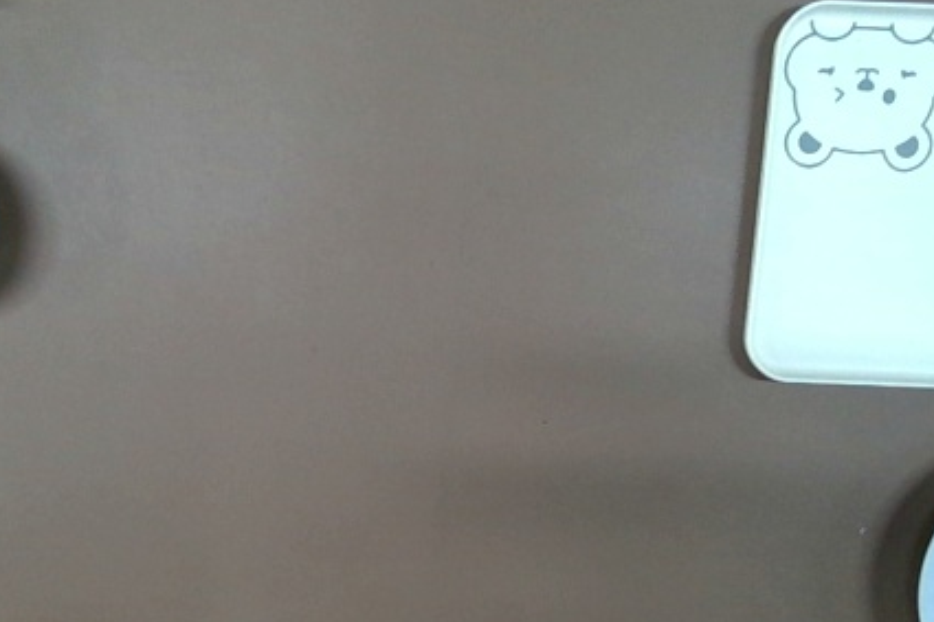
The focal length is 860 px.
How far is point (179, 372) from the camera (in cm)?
63.5
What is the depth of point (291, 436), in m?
0.640
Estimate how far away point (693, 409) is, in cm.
63.2
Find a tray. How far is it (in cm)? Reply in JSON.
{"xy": [902, 192], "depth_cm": 60.5}
